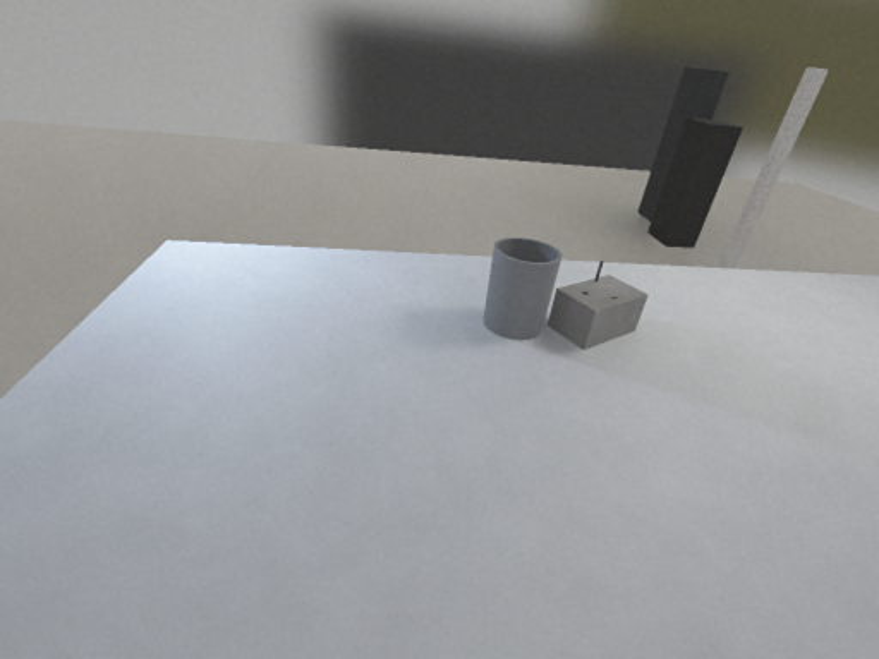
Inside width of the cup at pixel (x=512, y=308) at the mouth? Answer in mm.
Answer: 77
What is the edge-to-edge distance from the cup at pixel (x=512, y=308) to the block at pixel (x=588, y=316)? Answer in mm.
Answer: 7
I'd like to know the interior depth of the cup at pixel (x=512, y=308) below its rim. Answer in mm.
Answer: 103
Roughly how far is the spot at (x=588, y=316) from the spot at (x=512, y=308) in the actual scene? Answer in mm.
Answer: 96
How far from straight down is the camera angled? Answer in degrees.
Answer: 58
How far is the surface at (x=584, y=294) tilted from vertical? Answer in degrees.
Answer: 88
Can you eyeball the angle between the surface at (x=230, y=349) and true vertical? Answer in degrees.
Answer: 90
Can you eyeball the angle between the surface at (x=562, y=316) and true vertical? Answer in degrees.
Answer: 0
